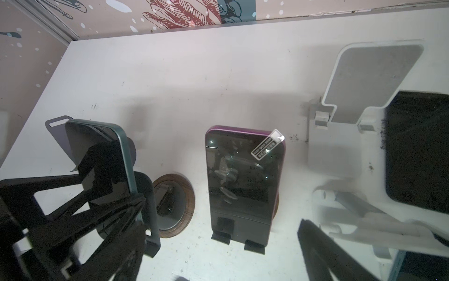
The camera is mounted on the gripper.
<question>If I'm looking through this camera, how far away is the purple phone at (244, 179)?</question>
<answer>About 15.2 cm.</answer>
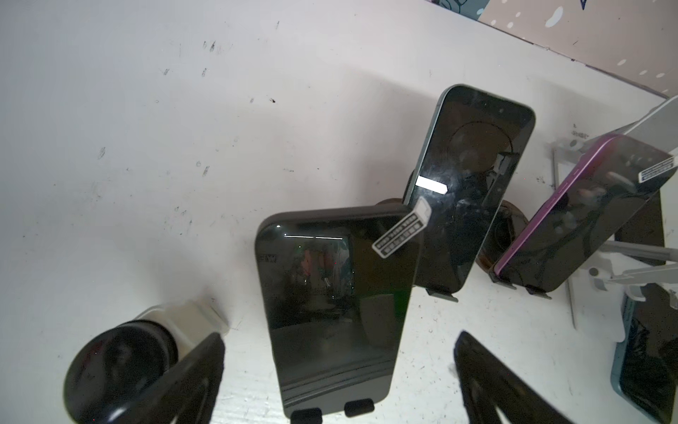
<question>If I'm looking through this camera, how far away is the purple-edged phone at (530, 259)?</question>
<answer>About 23.1 cm.</answer>
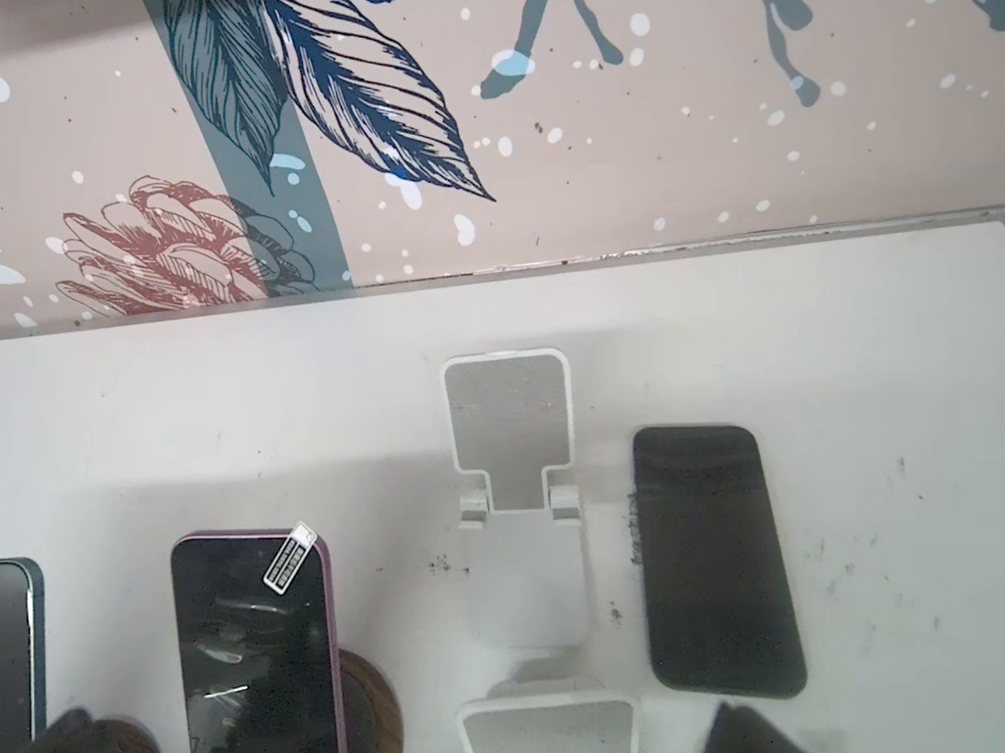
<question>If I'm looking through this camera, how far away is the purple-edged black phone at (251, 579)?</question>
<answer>About 26.2 cm.</answer>
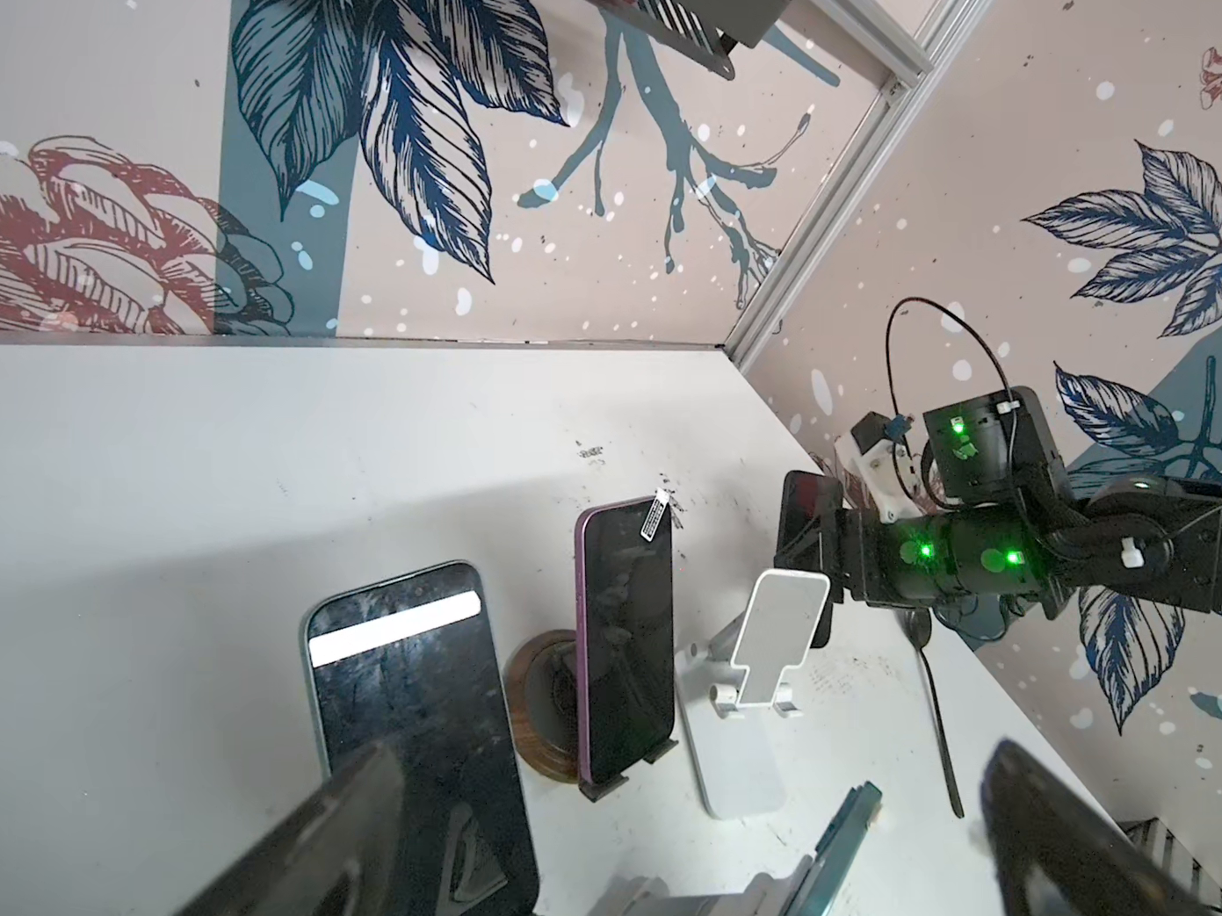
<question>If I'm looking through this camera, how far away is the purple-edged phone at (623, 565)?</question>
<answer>About 33.9 cm.</answer>
